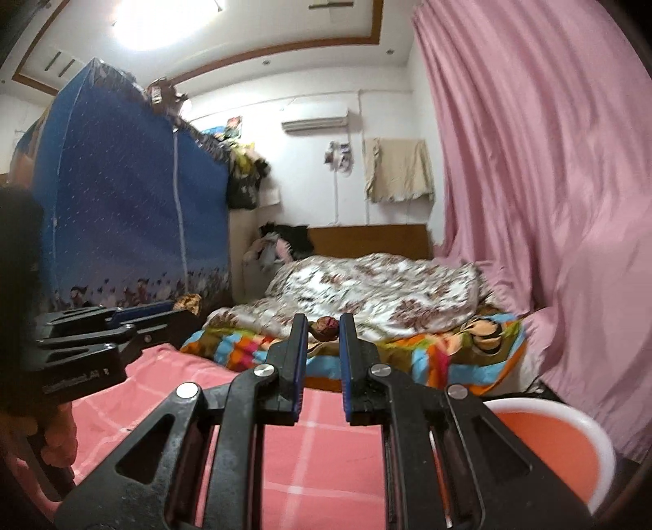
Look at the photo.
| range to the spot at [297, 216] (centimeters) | 281.9 |
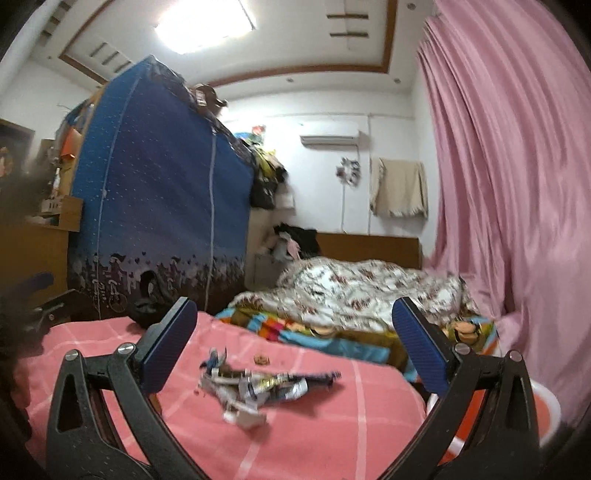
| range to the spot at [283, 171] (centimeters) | 297.8 |
